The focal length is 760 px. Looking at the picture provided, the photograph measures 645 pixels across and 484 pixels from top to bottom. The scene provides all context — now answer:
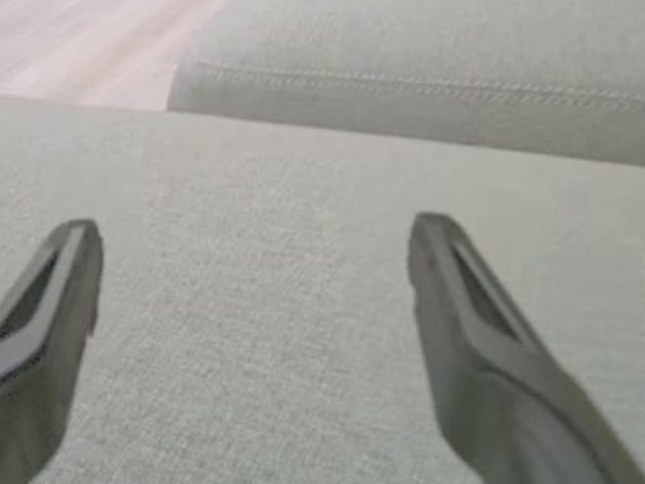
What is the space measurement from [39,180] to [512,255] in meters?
0.239

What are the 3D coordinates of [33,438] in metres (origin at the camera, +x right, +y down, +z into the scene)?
(-0.031, 0.021, 0.081)

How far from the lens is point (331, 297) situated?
28.8cm

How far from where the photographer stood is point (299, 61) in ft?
1.868

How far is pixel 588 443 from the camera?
0.074 metres

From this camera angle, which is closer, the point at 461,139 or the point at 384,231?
the point at 384,231

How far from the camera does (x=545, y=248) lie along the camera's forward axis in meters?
0.308

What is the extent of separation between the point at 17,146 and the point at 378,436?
0.294 meters

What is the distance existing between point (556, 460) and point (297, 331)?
7.97 inches

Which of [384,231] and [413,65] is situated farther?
[413,65]

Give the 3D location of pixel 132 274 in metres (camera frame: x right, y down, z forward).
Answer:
(-0.078, 0.013, 0.309)

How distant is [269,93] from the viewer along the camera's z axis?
569 mm

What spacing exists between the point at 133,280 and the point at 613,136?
33.0 cm

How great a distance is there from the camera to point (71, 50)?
1512mm

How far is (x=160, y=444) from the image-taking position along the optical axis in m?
0.239

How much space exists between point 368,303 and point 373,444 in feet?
0.206

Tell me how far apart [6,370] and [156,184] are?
29.8 centimetres

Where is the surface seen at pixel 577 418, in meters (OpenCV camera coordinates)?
(0.024, 0.017, 0.077)

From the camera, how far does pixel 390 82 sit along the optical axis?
1.772 ft

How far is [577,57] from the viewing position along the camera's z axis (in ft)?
1.682
